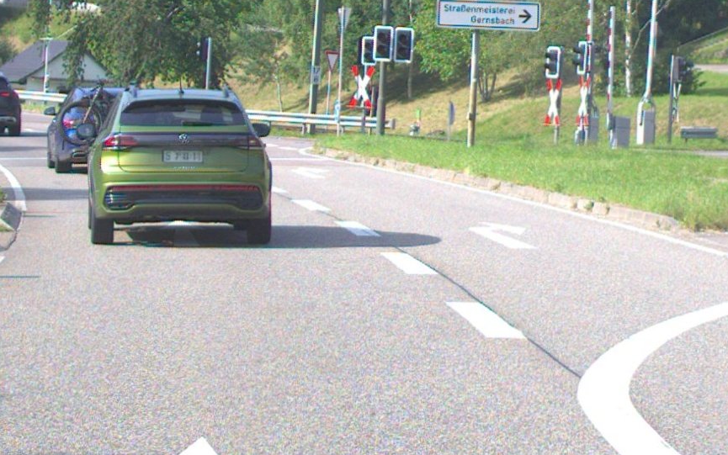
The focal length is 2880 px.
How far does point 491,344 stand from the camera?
58.4 feet

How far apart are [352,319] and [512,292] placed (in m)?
3.04

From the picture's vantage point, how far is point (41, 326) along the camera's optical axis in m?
18.7

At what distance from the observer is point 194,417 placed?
544 inches

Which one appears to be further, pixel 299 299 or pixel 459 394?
pixel 299 299

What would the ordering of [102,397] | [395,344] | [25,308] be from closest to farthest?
[102,397] < [395,344] < [25,308]

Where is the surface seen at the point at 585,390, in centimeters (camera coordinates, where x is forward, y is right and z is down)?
(1523, 117, 86)

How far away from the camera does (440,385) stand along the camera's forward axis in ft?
50.8

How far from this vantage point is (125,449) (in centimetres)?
1265

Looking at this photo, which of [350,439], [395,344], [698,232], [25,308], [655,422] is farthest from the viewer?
[698,232]

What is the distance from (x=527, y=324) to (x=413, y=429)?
5964 millimetres

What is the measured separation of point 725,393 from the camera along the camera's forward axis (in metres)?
15.2

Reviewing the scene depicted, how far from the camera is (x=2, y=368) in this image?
16099 millimetres

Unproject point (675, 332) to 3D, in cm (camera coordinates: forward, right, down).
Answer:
(1888, 204, 68)

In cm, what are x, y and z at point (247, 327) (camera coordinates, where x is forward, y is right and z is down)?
(1884, -76, 65)

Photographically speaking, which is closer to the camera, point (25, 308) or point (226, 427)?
point (226, 427)

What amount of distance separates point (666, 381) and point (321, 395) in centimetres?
208

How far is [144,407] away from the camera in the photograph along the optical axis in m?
14.3

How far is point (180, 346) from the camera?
17489mm

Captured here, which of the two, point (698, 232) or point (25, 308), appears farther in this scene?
point (698, 232)

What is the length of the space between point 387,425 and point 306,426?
38 cm

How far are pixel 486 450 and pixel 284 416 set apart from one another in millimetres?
1584

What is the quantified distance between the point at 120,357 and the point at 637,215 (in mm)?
18519
